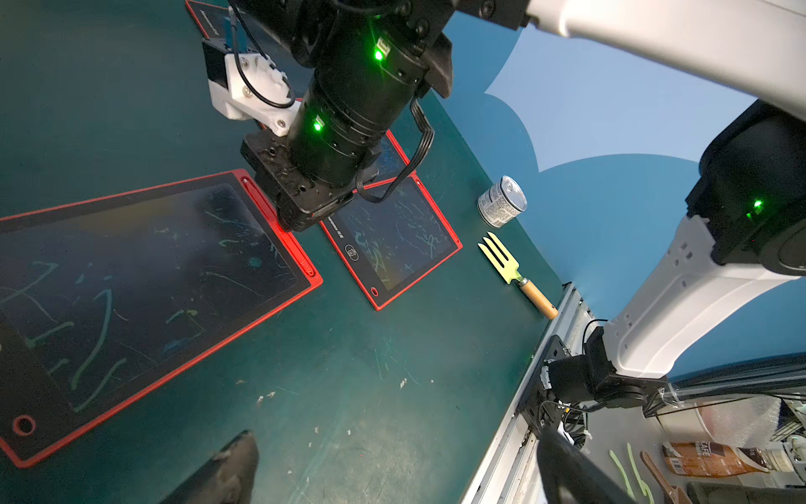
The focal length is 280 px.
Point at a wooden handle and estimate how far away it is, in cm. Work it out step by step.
Location: (533, 292)
Edge pixels: (521, 280), (554, 317)
Size in the image = sqrt((554 - 521)^2 + (317 - 280)^2) = 50 px
Real size: about 9.1 cm
Distance from the camera = focal length * real size / size in the image = 280 * 9.1 / 50 = 51.0 cm
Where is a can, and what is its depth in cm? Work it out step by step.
Location: (502, 202)
Edge pixels: (481, 216), (520, 188)
Size in the image = sqrt((520 - 481)^2 + (216 - 188)^2) = 48 px
Real size: about 8.8 cm
Distance from the camera = focal length * real size / size in the image = 280 * 8.8 / 48 = 51.3 cm
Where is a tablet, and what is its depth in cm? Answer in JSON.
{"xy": [393, 238], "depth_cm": 38.2}
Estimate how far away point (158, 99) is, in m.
0.28
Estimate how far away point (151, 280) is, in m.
0.22
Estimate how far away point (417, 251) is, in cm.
40.1
